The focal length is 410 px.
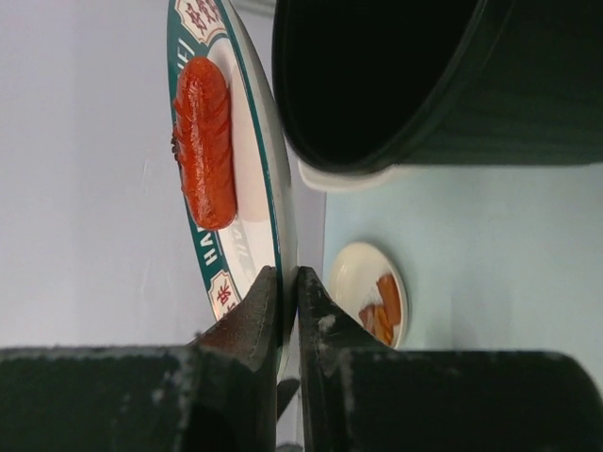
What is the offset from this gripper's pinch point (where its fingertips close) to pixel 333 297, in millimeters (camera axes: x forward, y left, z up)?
(581, -61, -110)

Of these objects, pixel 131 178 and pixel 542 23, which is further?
pixel 131 178

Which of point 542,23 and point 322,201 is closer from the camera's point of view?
point 542,23

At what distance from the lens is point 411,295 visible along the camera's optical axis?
1.916 feet

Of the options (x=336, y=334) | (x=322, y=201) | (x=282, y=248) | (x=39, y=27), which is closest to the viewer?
(x=336, y=334)

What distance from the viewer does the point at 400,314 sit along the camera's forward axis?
0.577 meters

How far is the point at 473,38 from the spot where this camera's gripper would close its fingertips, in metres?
0.129

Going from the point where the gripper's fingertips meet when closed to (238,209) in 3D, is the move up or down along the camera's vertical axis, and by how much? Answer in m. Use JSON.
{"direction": "up", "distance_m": 0.027}

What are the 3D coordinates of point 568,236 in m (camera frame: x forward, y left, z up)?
(0.396, -0.258, -0.010)

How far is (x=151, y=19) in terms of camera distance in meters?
0.694

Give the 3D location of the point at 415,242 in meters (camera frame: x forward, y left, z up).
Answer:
(0.577, -0.162, -0.023)

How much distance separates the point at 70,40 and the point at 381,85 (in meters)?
0.543

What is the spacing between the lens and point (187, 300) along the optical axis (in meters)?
0.760

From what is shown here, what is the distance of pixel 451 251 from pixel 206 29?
0.424 m

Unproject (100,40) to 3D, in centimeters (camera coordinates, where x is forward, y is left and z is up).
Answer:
(65.8, 33.4, 30.9)

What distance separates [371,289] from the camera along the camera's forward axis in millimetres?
655

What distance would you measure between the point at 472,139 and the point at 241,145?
0.135 metres

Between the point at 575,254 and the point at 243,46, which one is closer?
the point at 243,46

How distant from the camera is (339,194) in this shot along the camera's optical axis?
0.750m

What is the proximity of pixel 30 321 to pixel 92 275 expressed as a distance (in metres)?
0.117

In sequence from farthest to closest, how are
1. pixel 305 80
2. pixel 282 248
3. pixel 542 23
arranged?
pixel 305 80
pixel 542 23
pixel 282 248

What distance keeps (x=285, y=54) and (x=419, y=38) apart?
13.7 centimetres

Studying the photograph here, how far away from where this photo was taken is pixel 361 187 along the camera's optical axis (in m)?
0.583

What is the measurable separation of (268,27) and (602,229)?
672mm

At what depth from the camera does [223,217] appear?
0.228 meters

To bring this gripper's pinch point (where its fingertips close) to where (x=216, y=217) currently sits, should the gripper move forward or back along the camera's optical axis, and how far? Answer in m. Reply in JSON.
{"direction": "forward", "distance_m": 0.079}

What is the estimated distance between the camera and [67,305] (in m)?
0.665
